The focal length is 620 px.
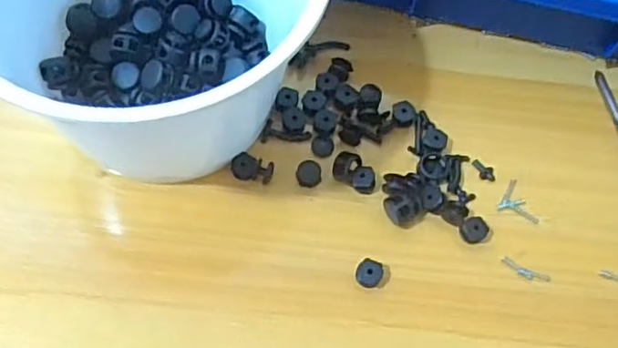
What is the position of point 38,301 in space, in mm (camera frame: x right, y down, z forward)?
(-135, 64, 308)

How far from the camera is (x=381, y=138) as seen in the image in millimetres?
356

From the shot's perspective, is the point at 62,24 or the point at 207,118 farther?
the point at 62,24

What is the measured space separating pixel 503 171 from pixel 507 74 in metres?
0.07

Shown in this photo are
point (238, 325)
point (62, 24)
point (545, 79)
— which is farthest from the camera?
point (545, 79)

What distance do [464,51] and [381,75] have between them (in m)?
0.06

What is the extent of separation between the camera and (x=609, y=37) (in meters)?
0.38

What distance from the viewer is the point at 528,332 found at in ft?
1.04

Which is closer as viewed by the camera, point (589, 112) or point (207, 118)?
point (207, 118)

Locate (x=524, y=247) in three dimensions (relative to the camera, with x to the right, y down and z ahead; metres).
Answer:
(0.118, 0.040, 0.337)

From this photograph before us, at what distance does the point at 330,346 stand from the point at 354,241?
0.06m

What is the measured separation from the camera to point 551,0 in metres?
0.38

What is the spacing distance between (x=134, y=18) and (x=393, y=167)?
167 mm

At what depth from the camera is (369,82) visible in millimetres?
373

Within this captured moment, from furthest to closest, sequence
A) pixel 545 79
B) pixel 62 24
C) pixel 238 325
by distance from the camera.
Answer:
pixel 545 79 > pixel 62 24 > pixel 238 325

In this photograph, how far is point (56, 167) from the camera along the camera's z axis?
0.34 meters

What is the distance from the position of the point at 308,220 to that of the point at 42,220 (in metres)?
0.14

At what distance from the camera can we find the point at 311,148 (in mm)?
351

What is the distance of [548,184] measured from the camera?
0.35 meters

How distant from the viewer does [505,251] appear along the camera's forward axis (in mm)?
334

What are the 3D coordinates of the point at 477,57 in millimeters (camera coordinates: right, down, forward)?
(106, -73, 388)

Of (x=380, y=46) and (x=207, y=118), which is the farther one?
(x=380, y=46)

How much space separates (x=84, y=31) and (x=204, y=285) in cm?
15.7
